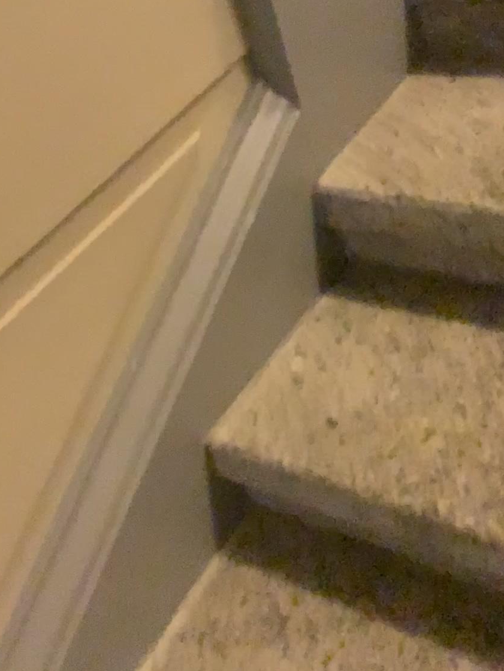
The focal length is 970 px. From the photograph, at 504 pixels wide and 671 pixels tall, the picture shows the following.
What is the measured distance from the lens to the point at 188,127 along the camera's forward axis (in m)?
1.14

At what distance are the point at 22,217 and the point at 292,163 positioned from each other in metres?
0.41

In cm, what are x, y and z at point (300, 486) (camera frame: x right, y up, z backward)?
(6, -18, -113)

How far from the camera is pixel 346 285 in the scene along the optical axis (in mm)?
1348

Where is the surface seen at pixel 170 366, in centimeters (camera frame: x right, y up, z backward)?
(-10, -4, -114)

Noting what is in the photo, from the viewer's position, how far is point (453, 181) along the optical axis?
1183 millimetres

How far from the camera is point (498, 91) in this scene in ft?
4.29

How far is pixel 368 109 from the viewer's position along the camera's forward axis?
4.48 feet

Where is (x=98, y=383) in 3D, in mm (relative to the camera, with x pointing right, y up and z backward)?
(-174, -55, -1102)

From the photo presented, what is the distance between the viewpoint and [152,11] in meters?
1.04

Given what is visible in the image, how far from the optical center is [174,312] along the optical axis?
1151mm

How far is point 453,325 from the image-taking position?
4.02 feet

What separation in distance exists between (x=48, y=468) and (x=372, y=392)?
0.39 metres

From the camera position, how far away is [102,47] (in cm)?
100
